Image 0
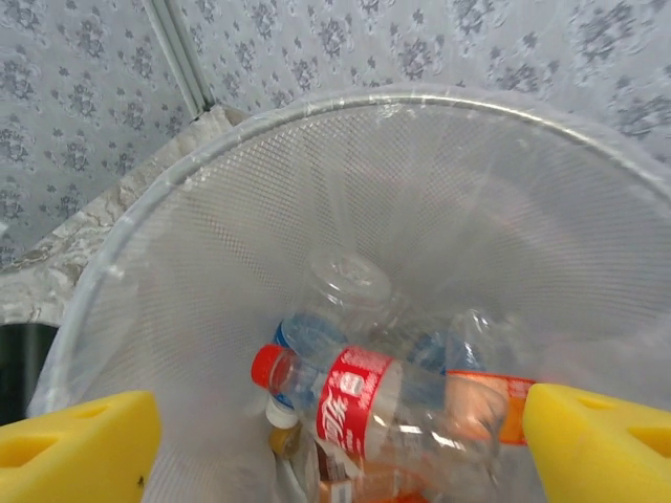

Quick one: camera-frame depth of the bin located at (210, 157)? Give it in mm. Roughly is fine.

212 mm

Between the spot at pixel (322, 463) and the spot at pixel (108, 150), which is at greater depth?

the spot at pixel (108, 150)

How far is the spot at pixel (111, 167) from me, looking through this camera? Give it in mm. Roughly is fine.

691 mm

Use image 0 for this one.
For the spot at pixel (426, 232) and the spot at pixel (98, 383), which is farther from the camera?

the spot at pixel (426, 232)

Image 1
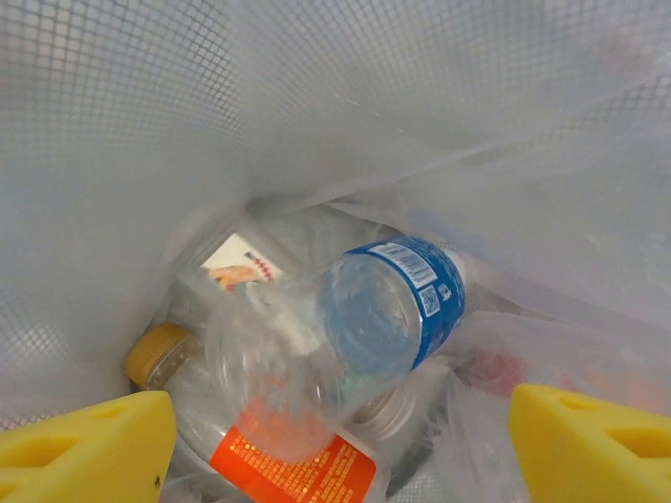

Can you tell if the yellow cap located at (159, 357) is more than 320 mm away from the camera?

no

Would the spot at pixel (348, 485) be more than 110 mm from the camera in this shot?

yes

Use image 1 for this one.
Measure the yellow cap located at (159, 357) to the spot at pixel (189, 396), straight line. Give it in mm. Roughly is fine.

32 mm

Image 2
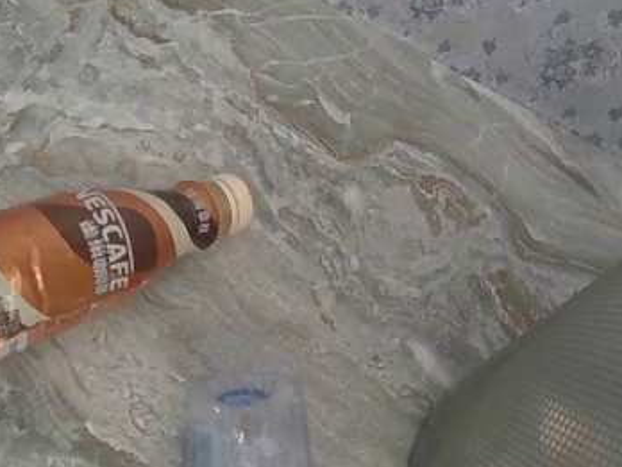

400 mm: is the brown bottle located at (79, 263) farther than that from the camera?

no

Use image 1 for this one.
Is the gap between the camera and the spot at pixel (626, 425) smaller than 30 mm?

no

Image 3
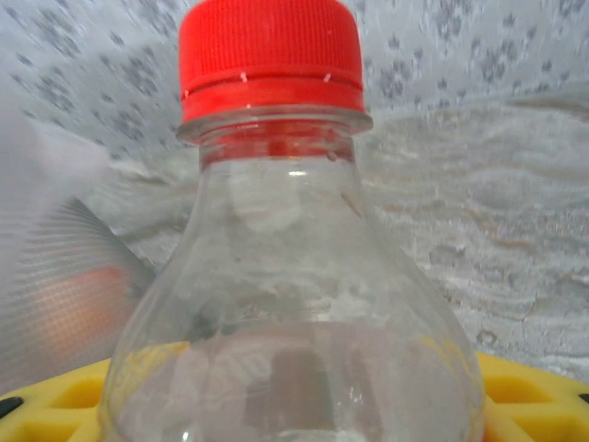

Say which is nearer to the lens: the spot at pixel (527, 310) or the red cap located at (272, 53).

the red cap located at (272, 53)

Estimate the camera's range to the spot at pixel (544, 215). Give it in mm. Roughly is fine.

330 mm

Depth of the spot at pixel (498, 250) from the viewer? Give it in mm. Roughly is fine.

321 mm

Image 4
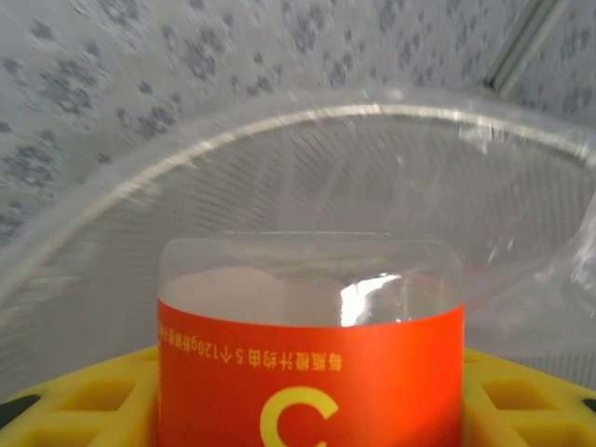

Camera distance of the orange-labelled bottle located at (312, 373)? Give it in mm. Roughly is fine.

52 mm

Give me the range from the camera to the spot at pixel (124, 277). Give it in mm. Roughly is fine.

120 mm

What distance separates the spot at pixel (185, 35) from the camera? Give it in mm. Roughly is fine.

315 mm

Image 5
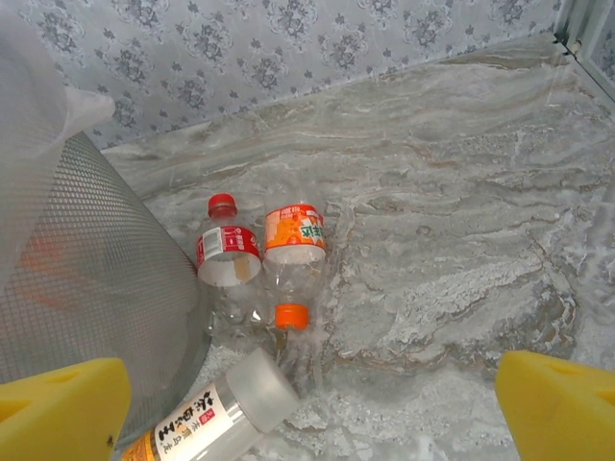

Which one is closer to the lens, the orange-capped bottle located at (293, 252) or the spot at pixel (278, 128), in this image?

the orange-capped bottle located at (293, 252)

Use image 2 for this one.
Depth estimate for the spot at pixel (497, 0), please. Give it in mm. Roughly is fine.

534 mm

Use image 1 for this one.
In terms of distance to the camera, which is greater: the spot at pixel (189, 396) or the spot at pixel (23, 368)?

the spot at pixel (189, 396)

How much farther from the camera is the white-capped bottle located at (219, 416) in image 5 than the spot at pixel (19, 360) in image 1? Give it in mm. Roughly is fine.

98 mm

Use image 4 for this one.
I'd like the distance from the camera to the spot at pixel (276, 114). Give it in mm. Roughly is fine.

132 mm

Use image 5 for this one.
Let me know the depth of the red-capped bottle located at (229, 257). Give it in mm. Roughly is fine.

355 mm

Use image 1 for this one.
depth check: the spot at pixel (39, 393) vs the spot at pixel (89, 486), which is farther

the spot at pixel (39, 393)

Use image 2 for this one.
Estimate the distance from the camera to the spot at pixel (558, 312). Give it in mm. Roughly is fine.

322 mm

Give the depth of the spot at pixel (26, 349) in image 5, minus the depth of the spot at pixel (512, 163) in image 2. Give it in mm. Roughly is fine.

-328 mm

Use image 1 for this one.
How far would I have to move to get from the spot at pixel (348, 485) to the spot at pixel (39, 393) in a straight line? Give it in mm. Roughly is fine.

158 mm

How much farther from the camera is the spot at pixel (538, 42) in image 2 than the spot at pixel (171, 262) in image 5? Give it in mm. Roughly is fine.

232 mm

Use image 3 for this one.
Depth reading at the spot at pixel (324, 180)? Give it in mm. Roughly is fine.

74 mm

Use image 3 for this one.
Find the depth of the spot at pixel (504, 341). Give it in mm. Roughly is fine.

281 mm

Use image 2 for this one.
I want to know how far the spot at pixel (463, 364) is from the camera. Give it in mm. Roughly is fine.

412 mm

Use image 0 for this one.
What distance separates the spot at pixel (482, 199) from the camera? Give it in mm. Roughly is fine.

247 mm

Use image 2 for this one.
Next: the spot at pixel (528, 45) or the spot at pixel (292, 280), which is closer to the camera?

the spot at pixel (292, 280)

